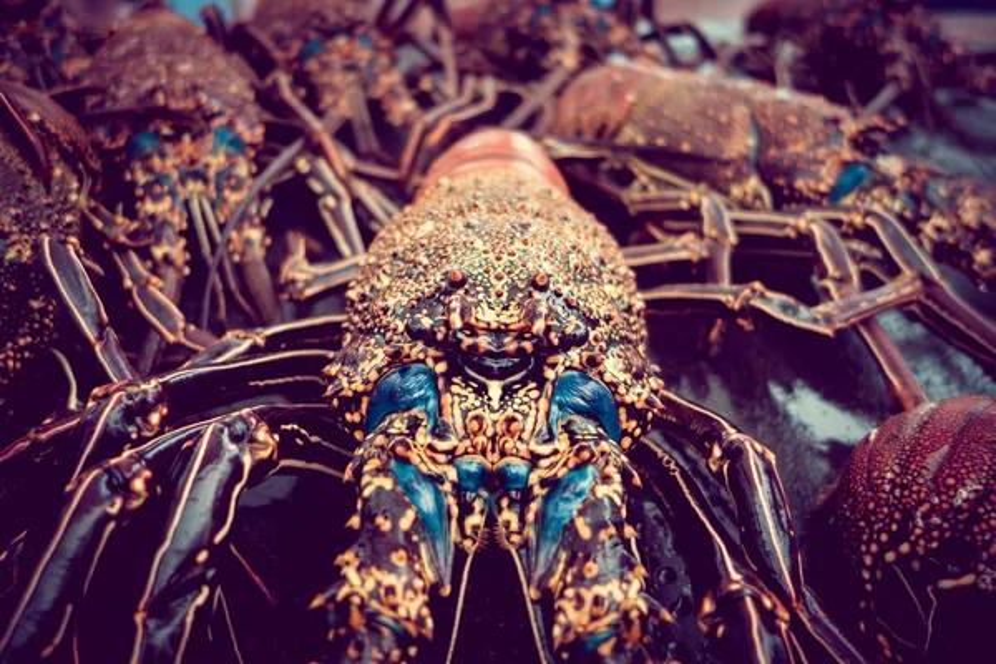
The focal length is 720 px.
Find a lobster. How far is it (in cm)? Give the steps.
Position in the image: (178, 173)
Edge pixels: (155, 10), (201, 349)
Apparent span = √((201 − 155)² + (349 − 10)²) = 342 px
Actual span ≈ 17.0 cm
Depth = focal length × actual span ÷ apparent span = 720 × 17.0 ÷ 342 = 35.8 cm
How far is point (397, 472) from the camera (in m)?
0.199
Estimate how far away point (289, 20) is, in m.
0.492
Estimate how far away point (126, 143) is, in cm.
34.5
